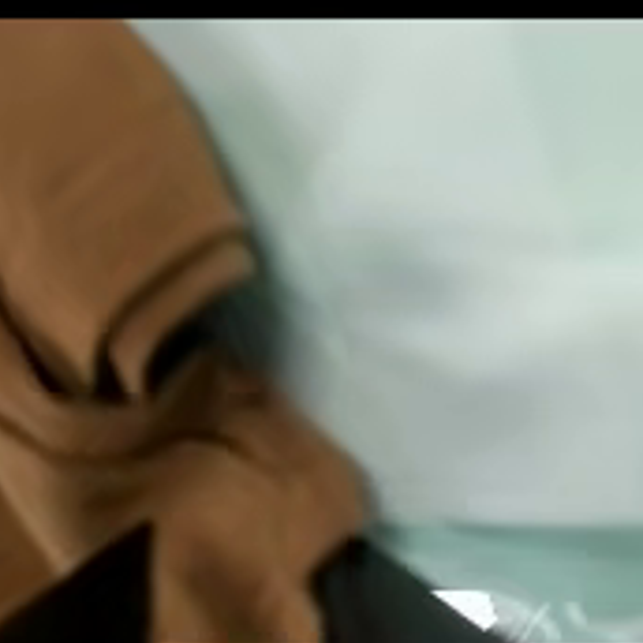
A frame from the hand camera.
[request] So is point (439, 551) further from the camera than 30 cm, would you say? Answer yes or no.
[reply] No
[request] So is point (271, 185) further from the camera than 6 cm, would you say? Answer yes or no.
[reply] Yes
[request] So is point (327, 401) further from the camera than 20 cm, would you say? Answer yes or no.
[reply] No
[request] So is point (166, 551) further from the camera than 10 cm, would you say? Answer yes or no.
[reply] Yes
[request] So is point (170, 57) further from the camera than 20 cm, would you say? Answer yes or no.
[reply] No
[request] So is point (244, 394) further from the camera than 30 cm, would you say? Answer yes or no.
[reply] No
